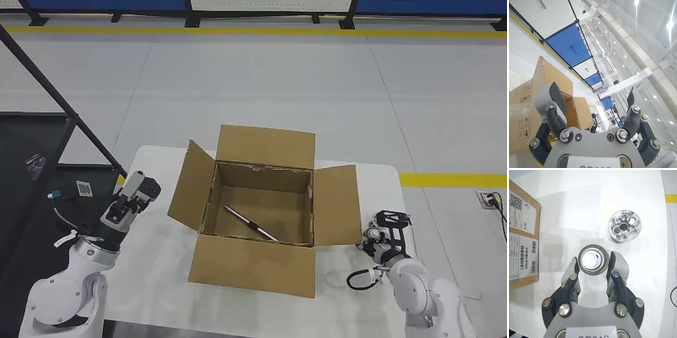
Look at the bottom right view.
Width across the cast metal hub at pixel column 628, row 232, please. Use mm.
Just about 58 mm.
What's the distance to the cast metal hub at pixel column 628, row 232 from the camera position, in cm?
Maybe 13 cm.
